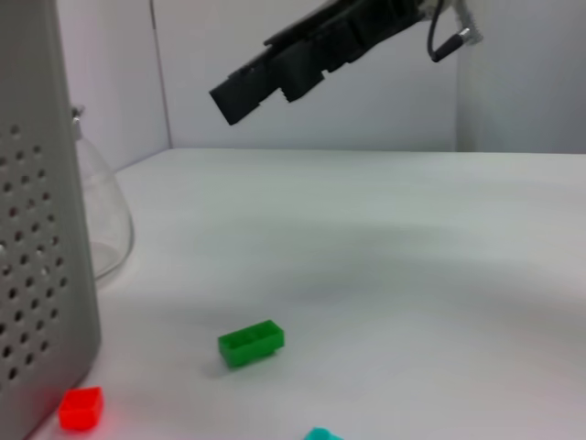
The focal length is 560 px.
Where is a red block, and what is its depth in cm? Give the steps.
Position in the image: (81, 409)
Edge pixels: (59, 409), (103, 409)
Apparent span = 103 - 59 = 44 px
Physical span ≈ 1.9 cm
Depth = focal length * physical span / apparent span = 560 * 1.9 / 44 = 24.2 cm
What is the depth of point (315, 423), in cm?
24.4
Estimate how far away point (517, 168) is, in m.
0.60
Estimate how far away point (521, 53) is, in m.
0.67
